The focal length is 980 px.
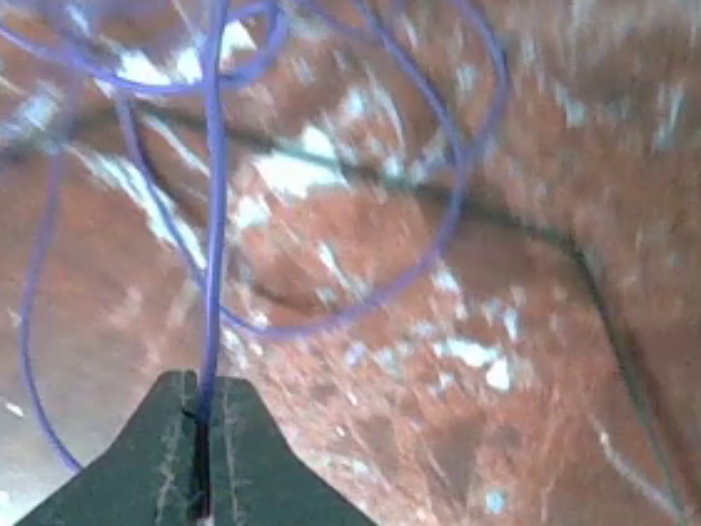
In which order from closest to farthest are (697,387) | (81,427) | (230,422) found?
(230,422)
(697,387)
(81,427)

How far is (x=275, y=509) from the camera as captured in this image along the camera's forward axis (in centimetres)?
8.8

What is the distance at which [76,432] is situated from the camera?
0.255m

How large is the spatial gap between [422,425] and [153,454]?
0.480 ft

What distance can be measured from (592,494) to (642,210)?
6.7 centimetres

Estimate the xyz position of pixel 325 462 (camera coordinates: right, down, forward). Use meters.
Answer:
(-0.007, 0.050, 0.245)

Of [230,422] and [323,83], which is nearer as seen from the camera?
[230,422]

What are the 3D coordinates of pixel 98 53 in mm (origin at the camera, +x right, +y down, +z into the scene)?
(-68, -56, 257)

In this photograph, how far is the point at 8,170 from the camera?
0.260 m

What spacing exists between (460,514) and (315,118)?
10.3cm

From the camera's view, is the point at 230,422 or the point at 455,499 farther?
the point at 455,499

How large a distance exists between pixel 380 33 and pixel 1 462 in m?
0.152

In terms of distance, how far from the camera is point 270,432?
113 millimetres

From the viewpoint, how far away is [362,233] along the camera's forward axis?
0.805 feet

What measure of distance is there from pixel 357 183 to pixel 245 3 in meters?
0.055

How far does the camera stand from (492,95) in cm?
24.2

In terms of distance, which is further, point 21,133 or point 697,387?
point 21,133

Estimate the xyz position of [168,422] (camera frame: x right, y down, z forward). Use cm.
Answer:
(-2.2, 1.9, 11.5)

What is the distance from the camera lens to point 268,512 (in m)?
0.088

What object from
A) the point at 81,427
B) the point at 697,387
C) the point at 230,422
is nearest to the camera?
the point at 230,422

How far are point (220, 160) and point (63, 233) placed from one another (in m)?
0.048

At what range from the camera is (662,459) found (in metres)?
0.234

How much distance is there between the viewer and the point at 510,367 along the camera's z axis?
0.786ft
